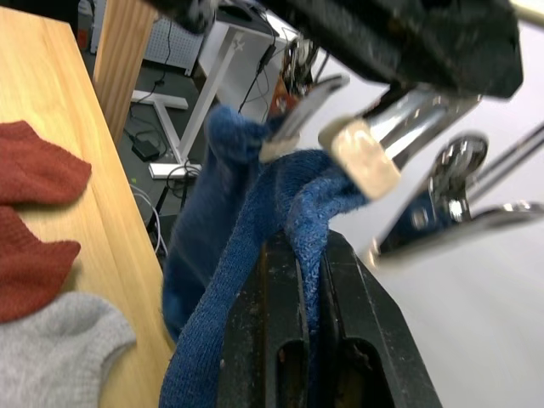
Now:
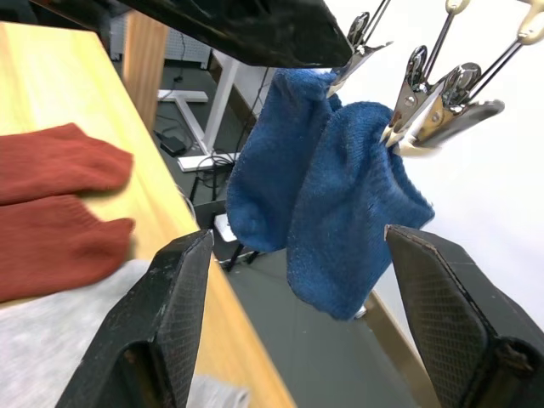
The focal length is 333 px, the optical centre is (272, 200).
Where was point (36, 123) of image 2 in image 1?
out of view
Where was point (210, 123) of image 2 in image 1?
[187, 132]
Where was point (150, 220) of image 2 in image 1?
[100, 244]
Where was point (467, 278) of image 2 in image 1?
on the gripper
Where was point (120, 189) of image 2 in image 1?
[69, 205]
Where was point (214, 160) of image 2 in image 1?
[187, 170]
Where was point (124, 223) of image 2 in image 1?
[66, 247]
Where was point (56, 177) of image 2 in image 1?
out of view
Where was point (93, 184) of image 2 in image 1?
[36, 196]
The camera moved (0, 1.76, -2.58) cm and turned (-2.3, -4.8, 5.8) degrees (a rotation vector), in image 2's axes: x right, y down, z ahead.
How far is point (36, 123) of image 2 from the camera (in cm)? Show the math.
Match in image 1: out of view, so can't triangulate
Depth ≈ 32.8 cm
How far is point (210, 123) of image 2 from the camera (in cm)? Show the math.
Match in image 1: (187, 132)
Lens distortion: small
With the camera's turn undone = (187, 132) rotated by (2.3, 4.8, -5.8) degrees = (209, 127)
Disparity in y = 127 − 123 = 4 px, too small to triangulate
Depth ≈ 116.6 cm
